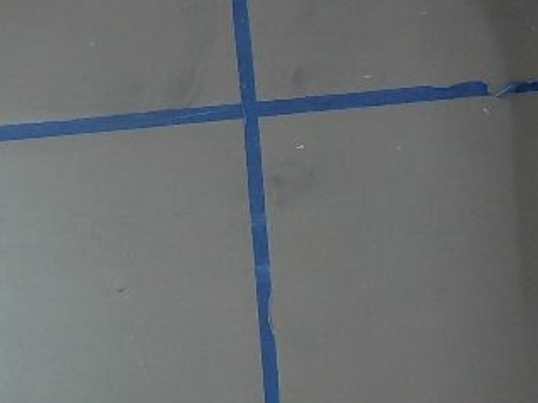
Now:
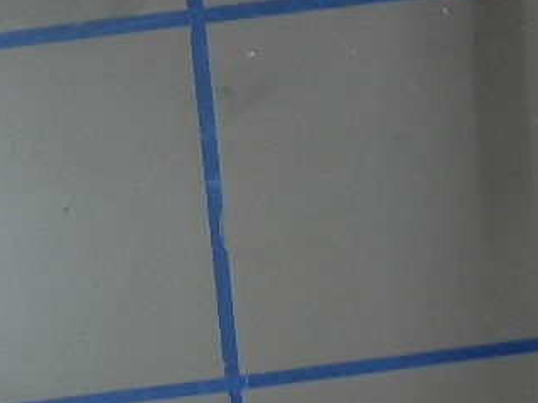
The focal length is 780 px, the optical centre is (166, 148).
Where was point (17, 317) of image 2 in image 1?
[69, 394]
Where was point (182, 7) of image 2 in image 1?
[237, 101]
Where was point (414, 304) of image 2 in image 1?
[457, 394]
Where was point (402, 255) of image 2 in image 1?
[445, 345]
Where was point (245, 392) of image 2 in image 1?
out of view
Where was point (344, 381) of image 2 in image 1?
out of view
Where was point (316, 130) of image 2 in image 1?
[362, 220]
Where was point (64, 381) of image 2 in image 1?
out of view
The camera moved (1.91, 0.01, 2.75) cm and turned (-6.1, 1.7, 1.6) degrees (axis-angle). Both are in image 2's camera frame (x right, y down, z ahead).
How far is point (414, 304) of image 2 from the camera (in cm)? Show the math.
Match in image 1: (457, 394)
Lens distortion: small
Without the rotation = (457, 394) rotated by (6.1, -1.7, -1.6) degrees = (429, 296)
Parallax in x = 429 - 414 = 15 px
Pixels from centre = 429 - 166 = 263 px
Depth = (focal length · move right - pixels from centre · move ahead) / parallax = (780 · 1.91 - 263 · 2.75) / 15 = (1489.8 - 723.25) / 15 = 766.55 / 15 = 51.1 cm
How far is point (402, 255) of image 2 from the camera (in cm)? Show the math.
Match in image 1: (445, 345)
Lens distortion: small
Without the rotation = (445, 345) rotated by (6.1, -1.7, -1.6) degrees = (418, 250)
Parallax in x = 418 - 402 = 16 px
Pixels from centre = 418 - 166 = 252 px
Depth = (focal length · move right - pixels from centre · move ahead) / parallax = (780 · 1.91 - 252 · 2.75) / 16 = (1489.8 - 693) / 16 = 796.8 / 16 = 49.8 cm
